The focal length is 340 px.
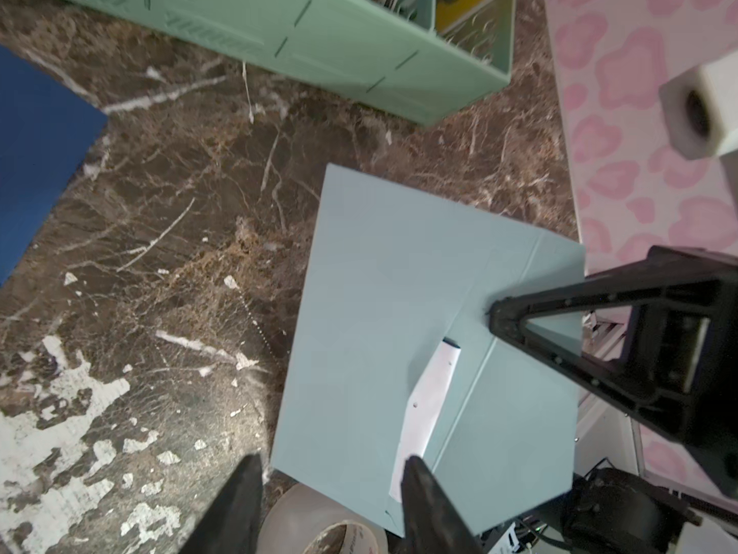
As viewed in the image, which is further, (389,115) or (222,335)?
(389,115)

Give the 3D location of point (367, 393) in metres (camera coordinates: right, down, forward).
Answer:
(-0.002, 0.062, 0.194)

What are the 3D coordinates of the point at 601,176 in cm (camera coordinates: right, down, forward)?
(34.9, -14.3, 56.3)

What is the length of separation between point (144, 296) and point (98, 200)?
6.2cm

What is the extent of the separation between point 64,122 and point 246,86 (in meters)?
0.117

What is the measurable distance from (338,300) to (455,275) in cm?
6.3

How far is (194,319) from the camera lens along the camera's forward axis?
0.228 metres

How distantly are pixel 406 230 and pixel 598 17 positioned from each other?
1.731 feet

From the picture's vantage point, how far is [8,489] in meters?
0.172

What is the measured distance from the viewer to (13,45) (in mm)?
171

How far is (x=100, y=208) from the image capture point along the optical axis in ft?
0.640

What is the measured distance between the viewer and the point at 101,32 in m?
0.193

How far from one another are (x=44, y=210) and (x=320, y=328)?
0.563ft

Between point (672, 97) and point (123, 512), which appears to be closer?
point (672, 97)

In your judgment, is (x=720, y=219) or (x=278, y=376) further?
(x=720, y=219)

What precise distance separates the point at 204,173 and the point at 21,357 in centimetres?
15.0

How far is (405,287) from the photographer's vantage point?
0.593 feet

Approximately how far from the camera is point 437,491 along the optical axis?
0.266ft

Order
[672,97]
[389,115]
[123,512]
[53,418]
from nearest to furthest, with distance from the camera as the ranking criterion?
1. [672,97]
2. [53,418]
3. [123,512]
4. [389,115]

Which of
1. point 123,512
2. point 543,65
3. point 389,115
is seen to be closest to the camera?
point 123,512

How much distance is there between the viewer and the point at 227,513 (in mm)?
64

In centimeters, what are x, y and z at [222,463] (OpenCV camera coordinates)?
(-10.9, 13.0, 24.2)

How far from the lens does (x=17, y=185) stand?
17.1cm
